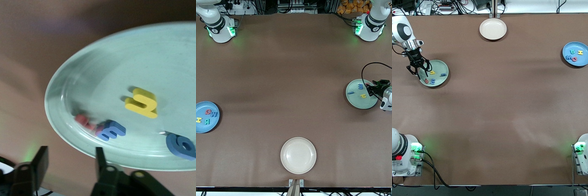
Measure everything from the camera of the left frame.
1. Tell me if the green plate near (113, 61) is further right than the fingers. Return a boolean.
true
